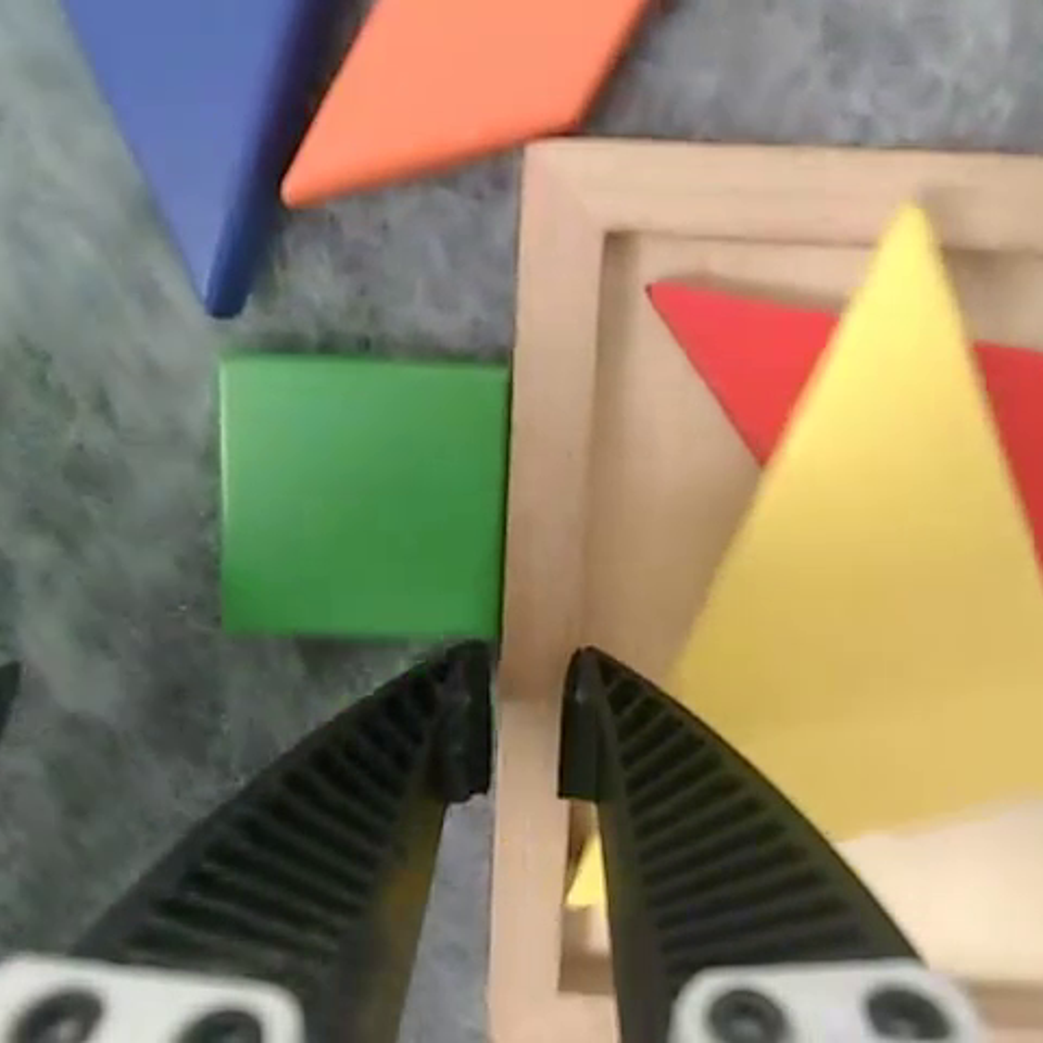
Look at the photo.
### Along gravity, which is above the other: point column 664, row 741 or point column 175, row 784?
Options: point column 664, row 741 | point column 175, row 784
point column 664, row 741

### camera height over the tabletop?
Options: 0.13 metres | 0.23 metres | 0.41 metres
0.13 metres

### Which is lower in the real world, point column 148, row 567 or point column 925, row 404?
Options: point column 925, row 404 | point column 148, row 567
point column 148, row 567

